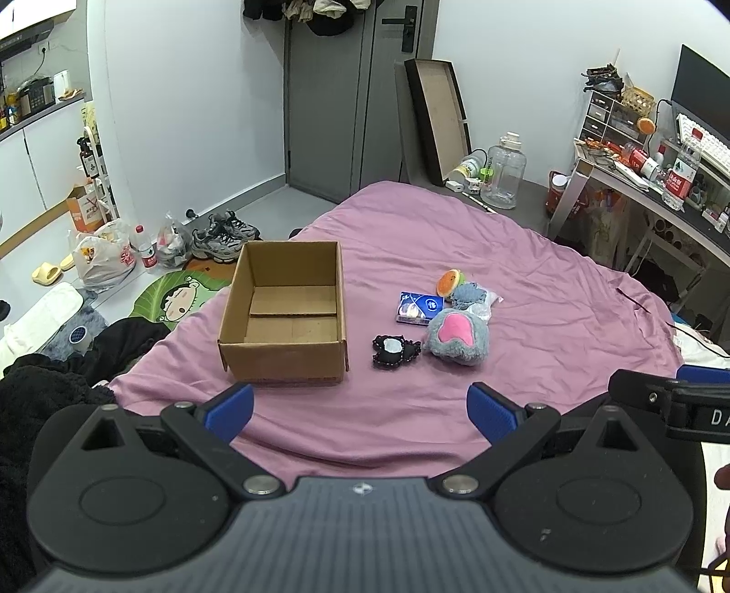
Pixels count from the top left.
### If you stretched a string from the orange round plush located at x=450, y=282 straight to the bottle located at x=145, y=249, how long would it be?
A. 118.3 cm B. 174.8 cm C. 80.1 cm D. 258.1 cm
A

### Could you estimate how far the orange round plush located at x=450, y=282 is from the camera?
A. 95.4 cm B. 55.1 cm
B

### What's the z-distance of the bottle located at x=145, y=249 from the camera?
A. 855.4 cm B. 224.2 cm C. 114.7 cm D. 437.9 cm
C

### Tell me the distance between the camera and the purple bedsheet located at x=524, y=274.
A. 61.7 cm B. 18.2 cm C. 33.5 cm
A

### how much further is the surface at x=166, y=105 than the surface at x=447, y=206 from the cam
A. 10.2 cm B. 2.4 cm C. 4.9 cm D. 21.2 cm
D

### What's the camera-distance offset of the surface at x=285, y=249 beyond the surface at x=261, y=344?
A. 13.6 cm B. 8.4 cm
A

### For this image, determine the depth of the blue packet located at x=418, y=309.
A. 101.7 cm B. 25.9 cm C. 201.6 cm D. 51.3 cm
D

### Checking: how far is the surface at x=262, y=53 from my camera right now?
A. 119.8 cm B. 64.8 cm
A

